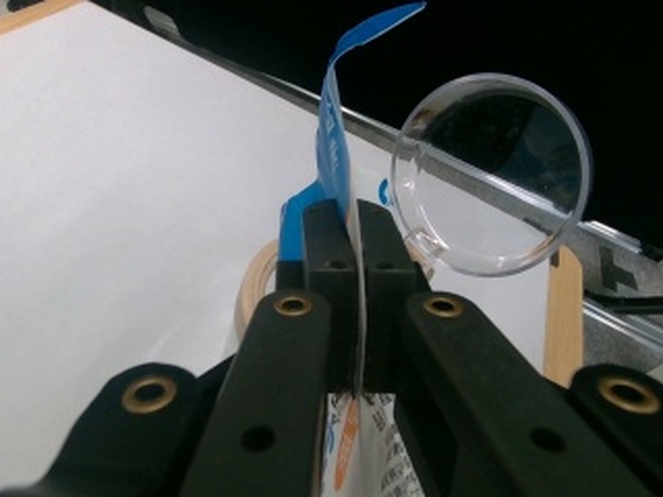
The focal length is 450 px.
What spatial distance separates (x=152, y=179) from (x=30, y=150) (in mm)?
85

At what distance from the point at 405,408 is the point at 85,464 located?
0.052m

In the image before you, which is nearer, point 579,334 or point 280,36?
point 579,334

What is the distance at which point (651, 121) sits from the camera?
33.11 inches

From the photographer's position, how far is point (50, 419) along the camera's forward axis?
0.211m

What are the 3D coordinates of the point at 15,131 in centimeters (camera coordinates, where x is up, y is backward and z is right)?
(8.4, -30.9, -22.6)

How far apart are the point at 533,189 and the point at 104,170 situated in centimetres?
27.6

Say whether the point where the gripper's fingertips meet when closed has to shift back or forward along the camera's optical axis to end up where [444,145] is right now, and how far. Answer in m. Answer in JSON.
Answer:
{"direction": "forward", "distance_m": 0.084}

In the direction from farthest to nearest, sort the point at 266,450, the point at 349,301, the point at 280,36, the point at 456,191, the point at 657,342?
the point at 657,342 → the point at 280,36 → the point at 456,191 → the point at 349,301 → the point at 266,450

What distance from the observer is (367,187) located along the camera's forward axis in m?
0.386

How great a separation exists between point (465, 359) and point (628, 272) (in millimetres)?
1698

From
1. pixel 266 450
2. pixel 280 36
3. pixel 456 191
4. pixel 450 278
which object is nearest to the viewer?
pixel 266 450

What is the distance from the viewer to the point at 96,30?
410 mm

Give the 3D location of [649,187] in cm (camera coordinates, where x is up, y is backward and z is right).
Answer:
(13.1, -98.7, 68.1)

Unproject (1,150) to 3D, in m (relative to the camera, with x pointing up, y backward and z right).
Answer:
(0.067, -0.296, -0.226)

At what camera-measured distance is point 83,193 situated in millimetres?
295

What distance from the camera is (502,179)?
189mm

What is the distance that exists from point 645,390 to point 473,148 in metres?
0.145

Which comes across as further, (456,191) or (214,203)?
(214,203)

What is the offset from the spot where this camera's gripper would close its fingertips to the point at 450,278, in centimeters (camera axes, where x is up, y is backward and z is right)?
(-2.1, -24.0, 8.6)

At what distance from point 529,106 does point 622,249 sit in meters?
1.649

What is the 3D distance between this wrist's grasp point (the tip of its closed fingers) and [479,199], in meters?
0.104

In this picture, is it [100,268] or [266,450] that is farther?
[100,268]

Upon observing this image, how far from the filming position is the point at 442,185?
0.201m

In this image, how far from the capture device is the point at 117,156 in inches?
12.72

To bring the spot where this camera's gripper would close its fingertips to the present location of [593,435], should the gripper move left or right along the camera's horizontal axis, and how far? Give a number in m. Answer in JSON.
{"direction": "right", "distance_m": 0.025}

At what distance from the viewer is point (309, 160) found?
0.385 metres
